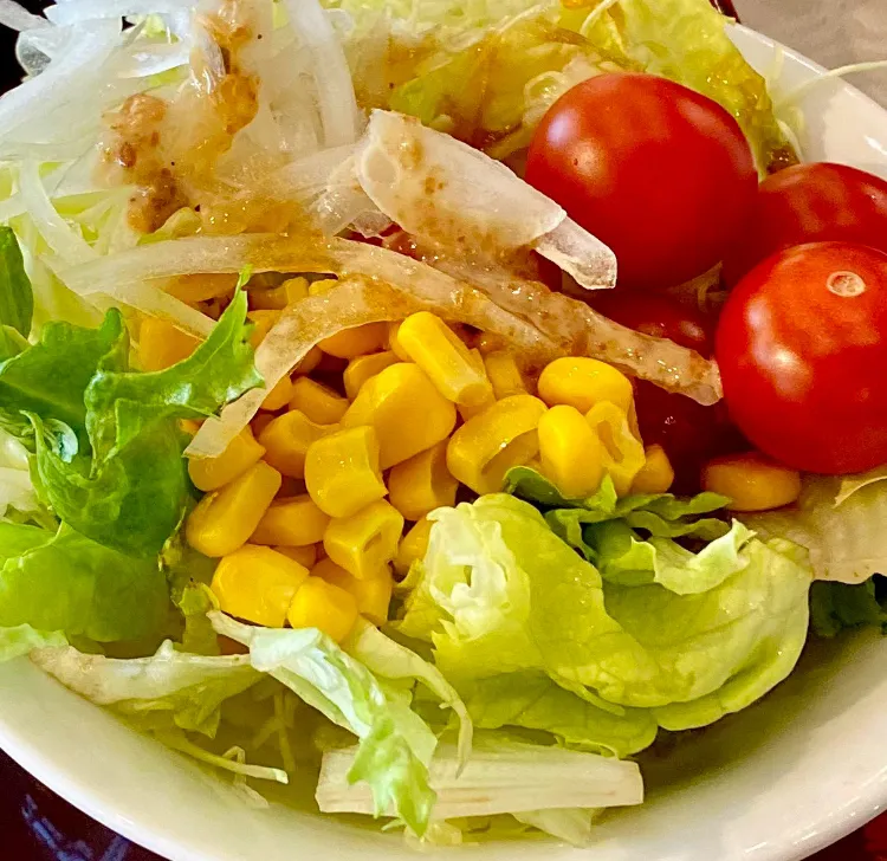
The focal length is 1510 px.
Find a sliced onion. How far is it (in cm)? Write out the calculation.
Position in the image: (448, 188)
Edge pixels: (363, 146), (548, 233)
Apparent span = √((548 − 363)² + (233 − 146)²) = 204 px
True span ≈ 2.4 cm
Depth = focal length × true span / apparent span = 1510 × 2.4 / 204 = 17.8 cm
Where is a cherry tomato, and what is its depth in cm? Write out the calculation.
Position in the image: (647, 173)
Edge pixels: (555, 104), (732, 237)
Apparent span = √((732 − 555)² + (237 − 104)²) = 221 px
True span ≈ 2.7 cm
Depth = focal length × true span / apparent span = 1510 × 2.7 / 221 = 18.4 cm
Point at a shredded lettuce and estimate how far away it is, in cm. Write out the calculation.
Position in the image: (601, 622)
Edge pixels: (416, 587), (800, 647)
Apparent span = √((800 − 416)² + (647 − 587)²) = 389 px
True span ≈ 4.1 cm
Depth = focal length × true span / apparent span = 1510 × 4.1 / 389 = 15.9 cm
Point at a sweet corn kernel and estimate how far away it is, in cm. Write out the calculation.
Position in the image: (402, 412)
Edge pixels: (357, 394), (451, 431)
Apparent span = √((451 − 357)² + (431 − 394)²) = 101 px
True span ≈ 1.1 cm
Depth = focal length × true span / apparent span = 1510 × 1.1 / 101 = 16.4 cm
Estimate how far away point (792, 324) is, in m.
0.165
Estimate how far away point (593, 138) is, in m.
0.182
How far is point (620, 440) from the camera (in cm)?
16.6
